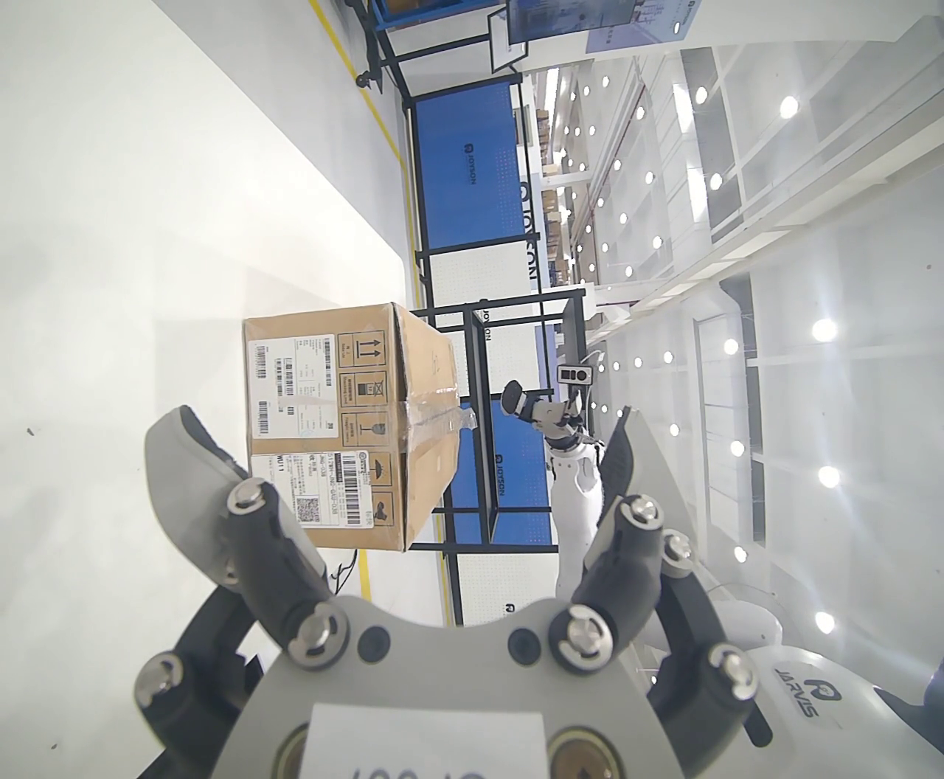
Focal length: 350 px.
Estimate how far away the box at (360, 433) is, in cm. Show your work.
Real size ≈ 23.1 cm
Endpoints: (347, 308), (372, 548)
Apparent size = √((372 - 347)² + (548 - 308)²) = 241 px
Distance from the camera = focal length × real size / apparent size = 350 × 23.1 / 241 = 33.5 cm
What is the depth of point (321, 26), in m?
1.83
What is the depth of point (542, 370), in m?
3.21
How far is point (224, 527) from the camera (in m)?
0.08
